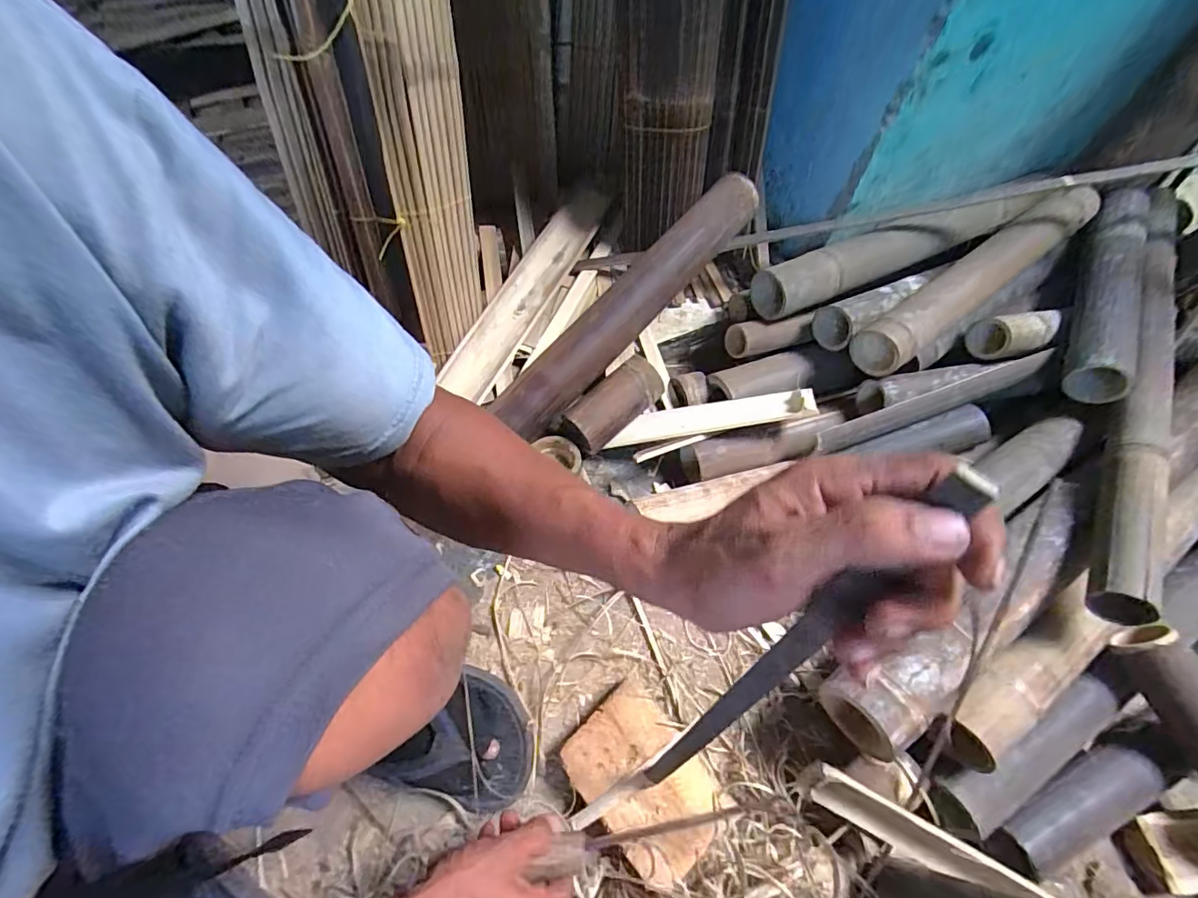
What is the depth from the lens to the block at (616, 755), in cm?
53.4
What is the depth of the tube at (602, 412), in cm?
69.3
